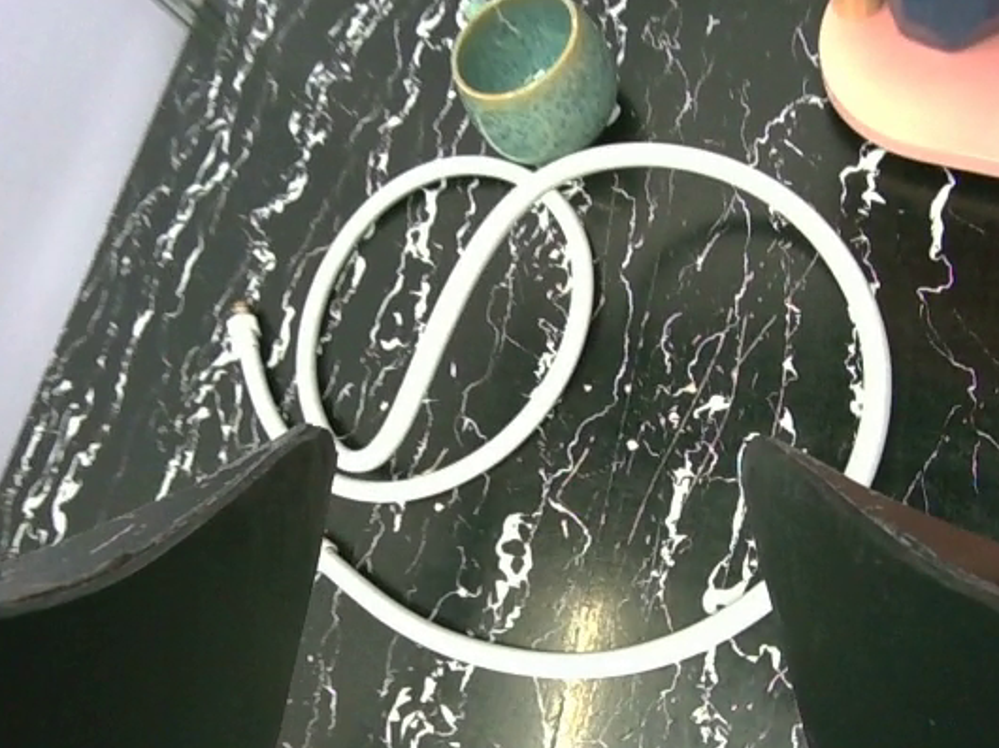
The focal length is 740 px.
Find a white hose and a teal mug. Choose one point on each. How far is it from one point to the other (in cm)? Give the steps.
White hose: at (534, 189), depth: about 41.1 cm
Teal mug: at (541, 38), depth: about 53.1 cm
Difference in the image plane: about 13.7 cm
Depth difference = 53.1 - 41.1 = 12.0 cm
Distance = sqrt(difference in the image plane^2 + depth difference^2) = sqrt(13.7^2 + 12.0^2) = 18.2 cm
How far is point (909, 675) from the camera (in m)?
0.081
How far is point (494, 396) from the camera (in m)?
0.498
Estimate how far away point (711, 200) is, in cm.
48.3
